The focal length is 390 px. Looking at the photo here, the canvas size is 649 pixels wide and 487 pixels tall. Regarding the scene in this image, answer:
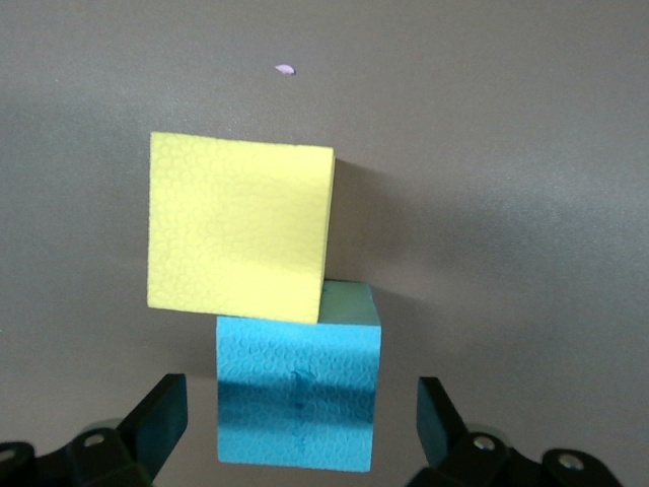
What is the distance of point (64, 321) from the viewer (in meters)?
0.207

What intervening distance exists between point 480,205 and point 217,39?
0.147m

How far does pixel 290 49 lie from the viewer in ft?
0.593

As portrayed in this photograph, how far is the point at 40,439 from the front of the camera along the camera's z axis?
21.9 centimetres

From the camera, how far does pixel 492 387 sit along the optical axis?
8.19 inches

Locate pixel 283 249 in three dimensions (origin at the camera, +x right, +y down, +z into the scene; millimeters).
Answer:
(-15, 0, 132)

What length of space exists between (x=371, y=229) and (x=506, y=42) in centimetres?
10.6

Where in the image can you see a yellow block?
(240, 228)

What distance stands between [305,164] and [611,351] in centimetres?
19.1

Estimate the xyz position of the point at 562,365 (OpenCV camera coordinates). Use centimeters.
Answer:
(12.3, 6.2, 20.5)

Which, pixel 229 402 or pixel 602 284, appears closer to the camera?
pixel 229 402

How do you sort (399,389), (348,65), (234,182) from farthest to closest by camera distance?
(399,389) → (348,65) → (234,182)

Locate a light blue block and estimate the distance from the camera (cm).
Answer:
(299, 390), 14.5 cm

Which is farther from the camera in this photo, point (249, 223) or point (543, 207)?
point (543, 207)

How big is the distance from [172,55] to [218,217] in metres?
0.102

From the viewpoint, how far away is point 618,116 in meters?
0.183

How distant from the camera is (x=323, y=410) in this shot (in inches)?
5.76

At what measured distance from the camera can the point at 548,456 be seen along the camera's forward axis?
99 millimetres

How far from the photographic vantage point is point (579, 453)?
0.322 feet
